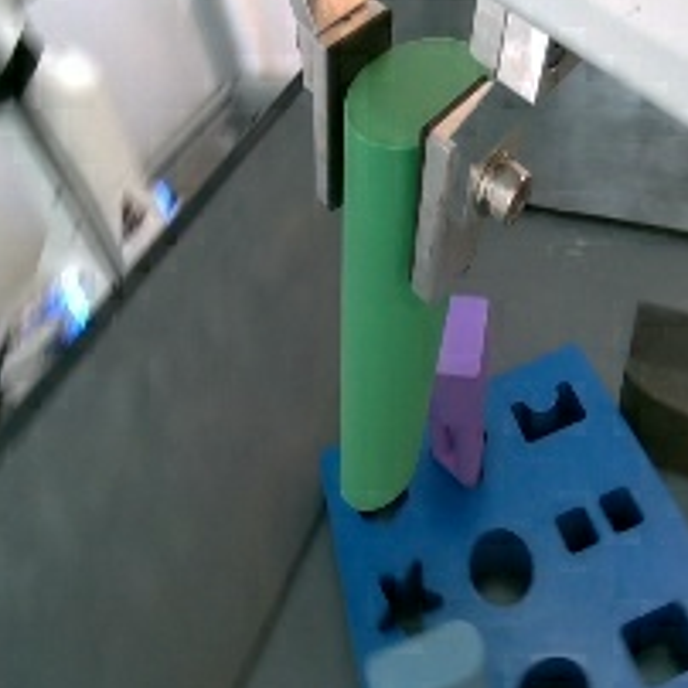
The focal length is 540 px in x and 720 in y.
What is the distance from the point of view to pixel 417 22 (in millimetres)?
670

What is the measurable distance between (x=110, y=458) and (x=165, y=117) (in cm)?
68.7

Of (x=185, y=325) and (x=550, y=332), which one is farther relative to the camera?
(x=550, y=332)

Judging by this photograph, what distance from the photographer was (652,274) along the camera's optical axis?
534 millimetres

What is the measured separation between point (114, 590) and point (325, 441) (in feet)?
0.625

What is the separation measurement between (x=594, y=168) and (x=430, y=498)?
1.211ft

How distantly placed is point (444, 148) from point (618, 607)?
12.16 inches

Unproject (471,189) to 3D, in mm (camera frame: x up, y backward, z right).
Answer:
(26, -116, 28)

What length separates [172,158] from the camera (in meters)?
0.928

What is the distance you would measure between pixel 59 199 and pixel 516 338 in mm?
457

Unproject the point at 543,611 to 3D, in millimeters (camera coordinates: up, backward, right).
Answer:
(-129, -339, 128)

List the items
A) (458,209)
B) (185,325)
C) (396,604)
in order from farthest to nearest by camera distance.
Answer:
(185,325) → (396,604) → (458,209)

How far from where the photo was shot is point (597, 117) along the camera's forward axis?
1.919ft

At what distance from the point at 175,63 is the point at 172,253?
616mm

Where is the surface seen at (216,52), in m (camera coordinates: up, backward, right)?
(0.415, -1.008, -0.242)

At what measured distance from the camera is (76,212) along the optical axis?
51.7cm

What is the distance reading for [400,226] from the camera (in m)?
0.134

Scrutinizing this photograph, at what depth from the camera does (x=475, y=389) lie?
0.328m

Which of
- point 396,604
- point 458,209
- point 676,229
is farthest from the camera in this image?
point 676,229

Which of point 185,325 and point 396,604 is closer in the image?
point 396,604

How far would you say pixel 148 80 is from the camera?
91.2cm

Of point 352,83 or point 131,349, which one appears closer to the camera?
point 352,83

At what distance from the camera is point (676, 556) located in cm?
33.8
